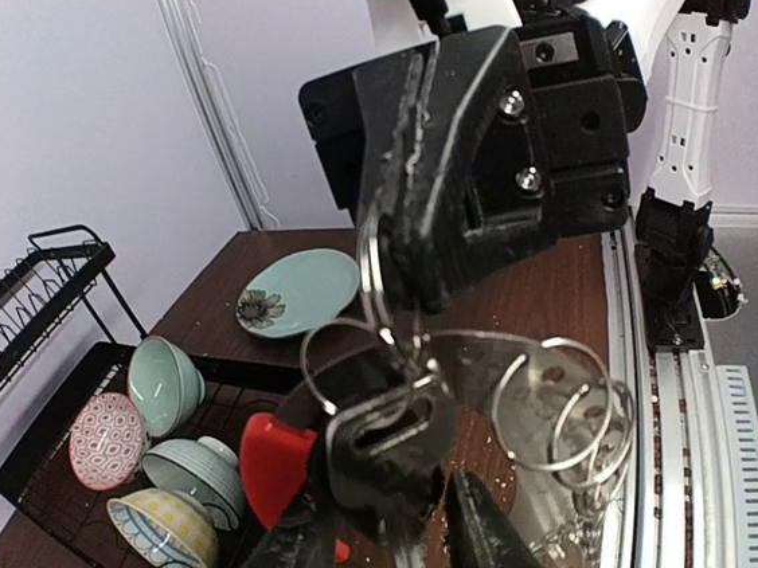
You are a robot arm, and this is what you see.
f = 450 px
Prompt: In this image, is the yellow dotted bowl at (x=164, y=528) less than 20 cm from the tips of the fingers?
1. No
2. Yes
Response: 1

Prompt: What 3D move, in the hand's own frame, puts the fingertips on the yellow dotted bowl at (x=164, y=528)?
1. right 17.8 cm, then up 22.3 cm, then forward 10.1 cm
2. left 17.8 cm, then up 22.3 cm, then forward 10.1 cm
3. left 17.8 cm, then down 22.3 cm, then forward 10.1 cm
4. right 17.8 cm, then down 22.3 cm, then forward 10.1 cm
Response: 3

